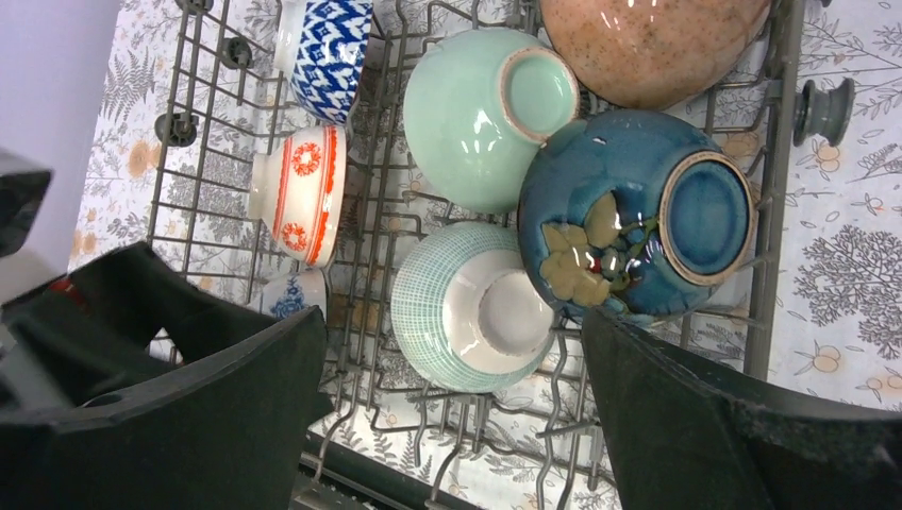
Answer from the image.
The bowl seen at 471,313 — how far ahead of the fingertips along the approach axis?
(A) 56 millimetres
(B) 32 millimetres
(A) 56 millimetres
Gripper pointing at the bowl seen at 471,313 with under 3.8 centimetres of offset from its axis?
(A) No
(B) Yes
(A) No
